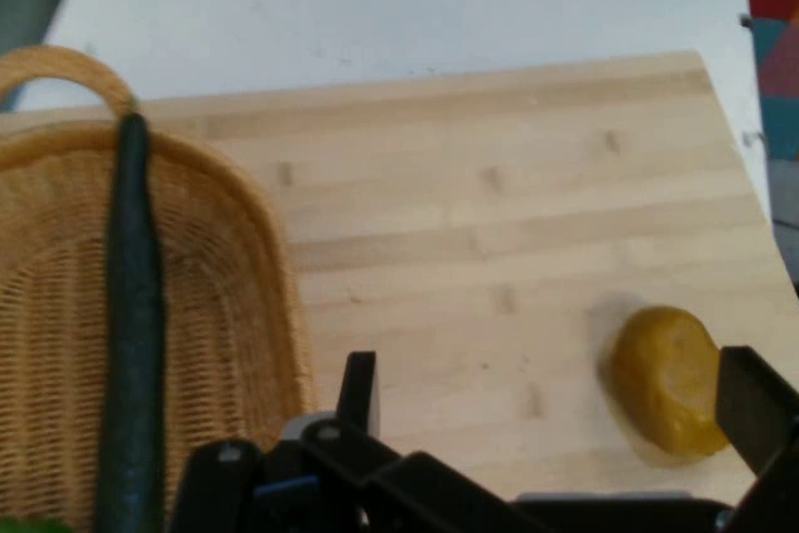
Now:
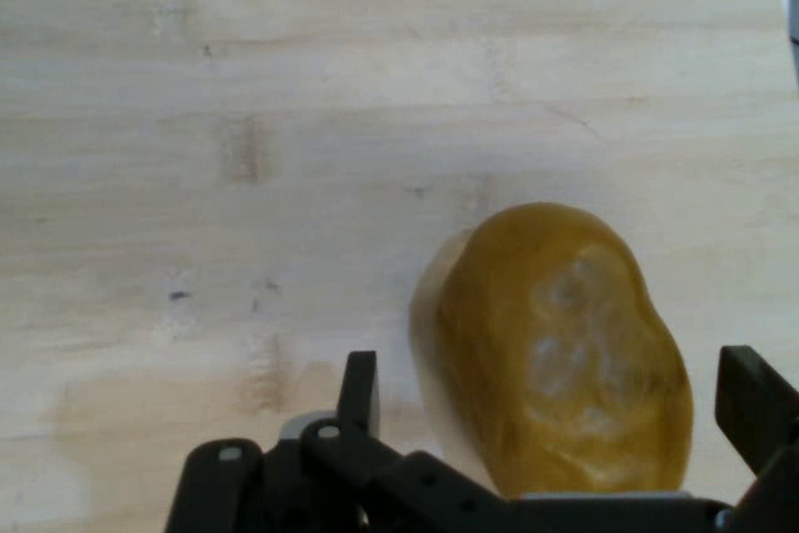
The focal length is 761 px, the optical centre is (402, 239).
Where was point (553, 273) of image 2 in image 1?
[664, 331]
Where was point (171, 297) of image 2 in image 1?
[481, 367]
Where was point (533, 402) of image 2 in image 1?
[664, 385]
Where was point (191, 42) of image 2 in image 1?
[474, 254]
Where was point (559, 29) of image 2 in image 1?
[648, 234]
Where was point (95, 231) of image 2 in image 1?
[444, 339]
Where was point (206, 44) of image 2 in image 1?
[481, 254]
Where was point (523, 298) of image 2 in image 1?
[652, 343]
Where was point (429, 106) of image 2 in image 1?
[589, 274]
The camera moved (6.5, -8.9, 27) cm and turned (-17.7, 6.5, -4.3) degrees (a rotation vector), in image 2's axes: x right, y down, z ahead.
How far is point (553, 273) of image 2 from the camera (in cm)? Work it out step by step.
Same point in image 1: (664, 331)
Lens distortion: small
Corrected for the turn = (664, 331) rotated by (17.7, -6.5, 4.3) degrees = (573, 110)
Shift in y = 110 − 273 = -163 px
Pixels from centre = 110 − 239 = -129 px
Depth = (focal length × move down − pixels from centre × move ahead) ÷ shift = (761 × (-8.9) − (-129) × 27) ÷ (-163) = (-6772.9 − (-3483)) ÷ (-163) = -3289.9 ÷ (-163) = 20.2 cm
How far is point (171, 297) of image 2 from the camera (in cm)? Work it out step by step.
Same point in image 1: (481, 367)
Lens distortion: small
Corrected for the turn = (481, 367) rotated by (17.7, -6.5, 4.3) degrees = (393, 132)
Shift in x = 393 − 171 = 222 px
Pixels from centre = 393 − 402 = -9 px
Depth = (focal length × move right − pixels from centre × move ahead) ÷ shift = (761 × 6.5 − (-9) × 27) ÷ 222 = (4946.5 − (-243)) ÷ 222 = 5189.5 ÷ 222 = 23.4 cm
